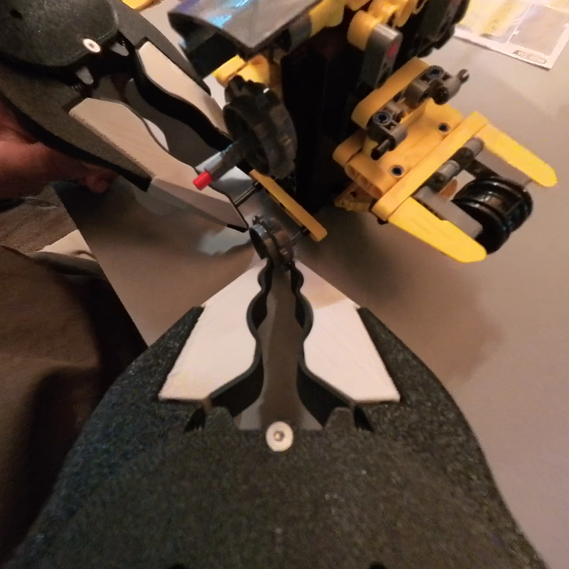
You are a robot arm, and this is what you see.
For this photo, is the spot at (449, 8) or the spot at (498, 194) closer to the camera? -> spot at (449, 8)
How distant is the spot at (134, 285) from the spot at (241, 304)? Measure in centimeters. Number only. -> 13
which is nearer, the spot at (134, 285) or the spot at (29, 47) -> spot at (29, 47)
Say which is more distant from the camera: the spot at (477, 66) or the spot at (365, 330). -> spot at (477, 66)
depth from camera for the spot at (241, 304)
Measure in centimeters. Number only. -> 10
